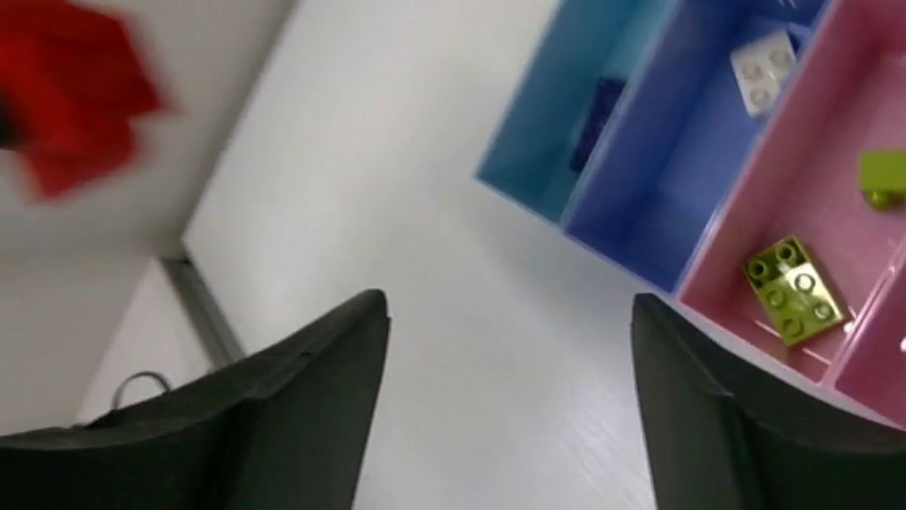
camera frame: the location of the narrow pink plastic bin at pixel [903, 65] relative to the yellow-green lego at pixel [800, 301], as left/right, up/down, forward/back distances? Answer in centimetres.
Answer: 5.6 centimetres to the right / 12.0 centimetres up / 0.6 centimetres forward
Is the yellow-green lego at pixel [800, 301] wider than what fits between fingers that open to 2 centimetres? Reply YES or NO.
Answer: YES
